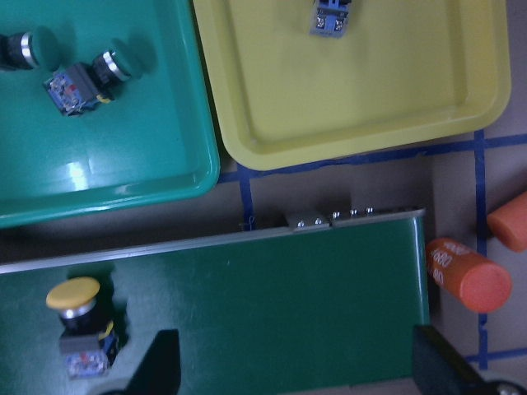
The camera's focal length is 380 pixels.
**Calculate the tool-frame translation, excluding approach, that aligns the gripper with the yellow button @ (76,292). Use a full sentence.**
The alignment correction needed for the yellow button @ (76,292) in the tool frame is 16.6 cm to the left and 3.6 cm down.

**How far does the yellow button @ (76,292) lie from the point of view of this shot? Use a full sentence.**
Relative to the camera, the yellow button @ (76,292) sits at a depth of 31.0 cm.

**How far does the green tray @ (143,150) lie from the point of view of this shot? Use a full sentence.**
Relative to the camera, the green tray @ (143,150) sits at a depth of 36.9 cm.

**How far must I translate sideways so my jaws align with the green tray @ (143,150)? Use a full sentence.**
Lining my fingers up with the green tray @ (143,150) takes a sideways move of 13.0 cm to the left.

